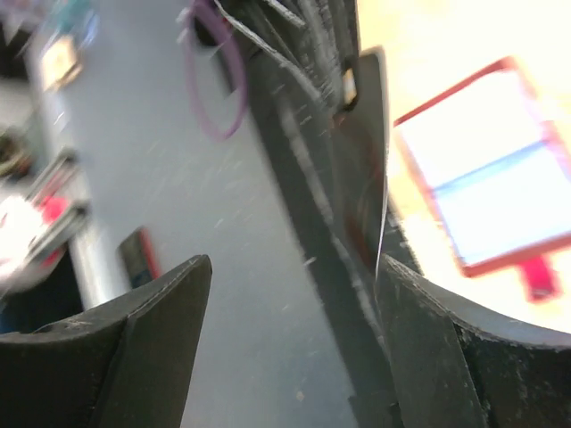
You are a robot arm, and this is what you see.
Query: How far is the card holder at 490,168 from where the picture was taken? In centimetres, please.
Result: 29.3
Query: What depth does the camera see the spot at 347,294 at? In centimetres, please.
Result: 36.1
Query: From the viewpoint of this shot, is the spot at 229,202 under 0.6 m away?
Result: yes
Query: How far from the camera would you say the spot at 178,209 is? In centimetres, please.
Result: 50.3
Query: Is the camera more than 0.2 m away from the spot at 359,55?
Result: no
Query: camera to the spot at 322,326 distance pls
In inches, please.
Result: 14.8
